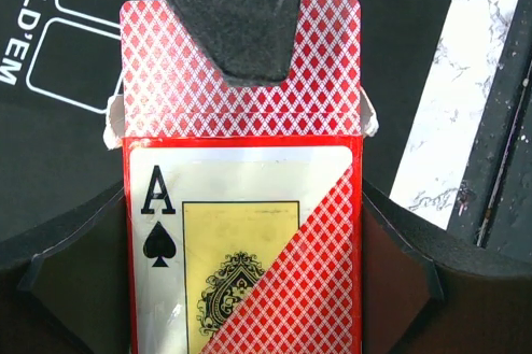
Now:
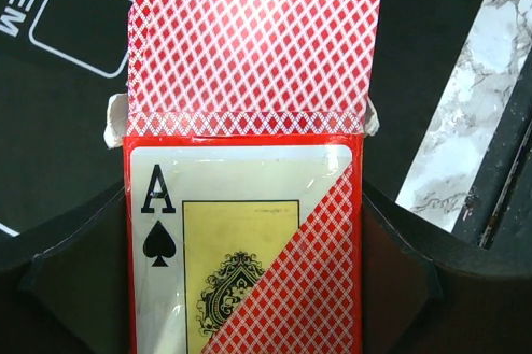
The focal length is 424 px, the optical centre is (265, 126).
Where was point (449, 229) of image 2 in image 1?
[445, 226]
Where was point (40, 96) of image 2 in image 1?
[42, 138]
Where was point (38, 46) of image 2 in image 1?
[35, 91]
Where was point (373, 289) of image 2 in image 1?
on the gripper
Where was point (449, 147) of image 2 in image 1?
[435, 145]
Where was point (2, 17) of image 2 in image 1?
[1, 68]
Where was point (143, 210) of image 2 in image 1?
moved
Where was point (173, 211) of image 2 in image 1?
moved
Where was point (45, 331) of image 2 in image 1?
on the gripper
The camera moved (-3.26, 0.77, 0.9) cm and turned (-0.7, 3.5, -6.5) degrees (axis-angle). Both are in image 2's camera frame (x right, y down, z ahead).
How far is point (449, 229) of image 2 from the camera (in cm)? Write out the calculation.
Same point in image 1: (445, 226)
Lens distortion: small
Without the rotation = (445, 226) rotated by (0.7, -3.5, 6.5) degrees = (403, 236)
Parallax in x = 403 − 449 = -46 px
Pixels from centre = 403 − 265 = 138 px
Depth = (focal length × move right − pixels from centre × move ahead) / parallax = (424 × (-3.26) − 138 × 0.9) / (-46) = (-1382.24 − 124.2) / (-46) = -1506.44 / (-46) = 32.7 cm
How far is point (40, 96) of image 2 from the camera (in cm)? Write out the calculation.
Same point in image 1: (42, 138)
Lens distortion: small
Without the rotation = (42, 138) rotated by (0.7, -3.5, 6.5) degrees = (8, 105)
Parallax in x = 8 − 40 = -32 px
Pixels from centre = 8 − 265 = -257 px
Depth = (focal length × move right − pixels from centre × move ahead) / parallax = (424 × (-3.26) − (-257) × 0.9) / (-32) = (-1382.24 − (-231.3)) / (-32) = -1150.94 / (-32) = 36.0 cm
